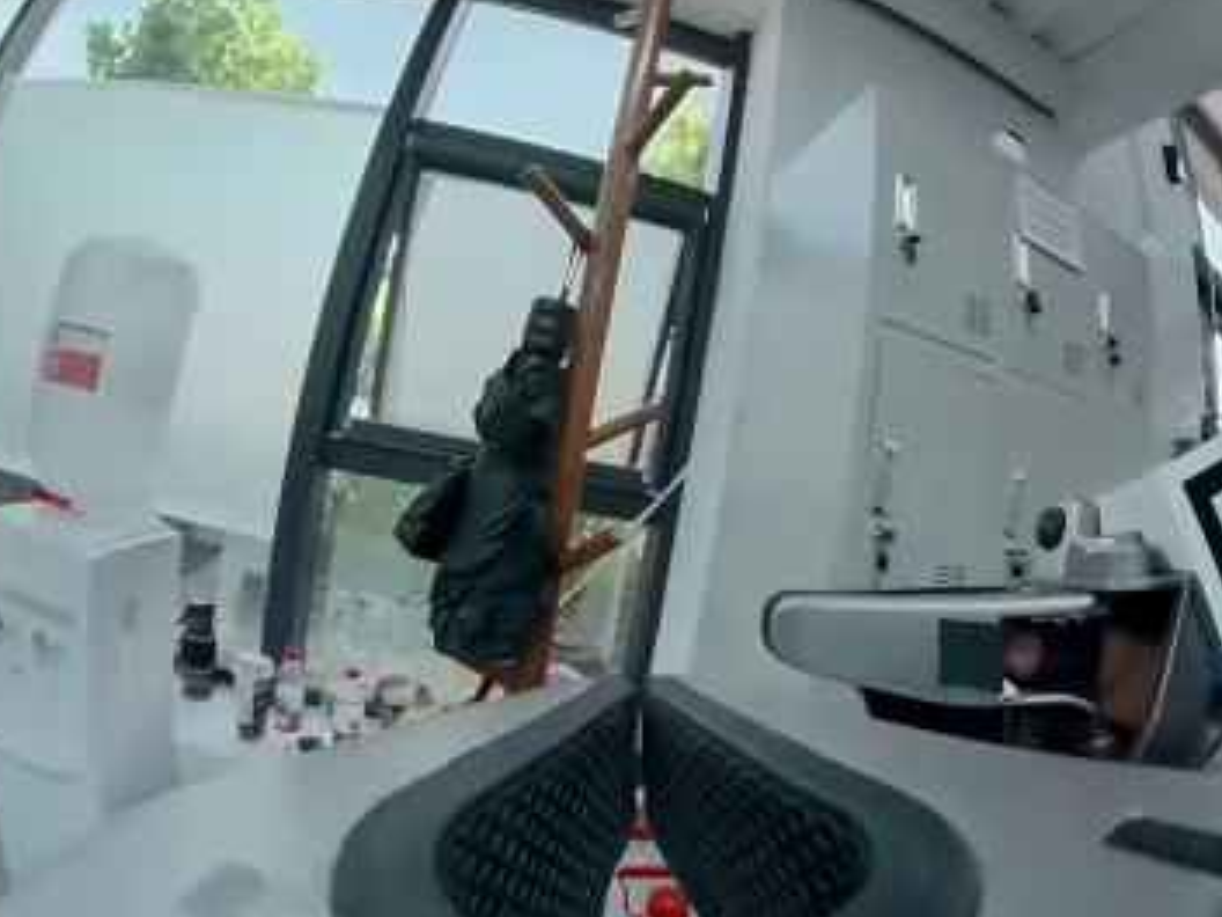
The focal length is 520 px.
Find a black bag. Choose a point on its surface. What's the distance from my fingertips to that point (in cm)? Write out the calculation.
Where the fingertips would meet: pixel (659, 662), depth: about 11.0 cm
Black bag: pixel (425, 526), depth: about 38.3 cm
Forward = object depth - fingertip depth = 38.3 - 11.0 = 27.3 cm
Right of the fingertips: about -15.9 cm
Down from the fingertips: about 2.7 cm
Distance = sqrt(forward^2 + right^2 + down^2) = sqrt(27.3^2 + (-15.9)^2 + 2.7^2) = 31.7 cm
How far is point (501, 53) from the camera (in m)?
1.417
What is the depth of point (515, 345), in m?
1.428
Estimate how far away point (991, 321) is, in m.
0.777
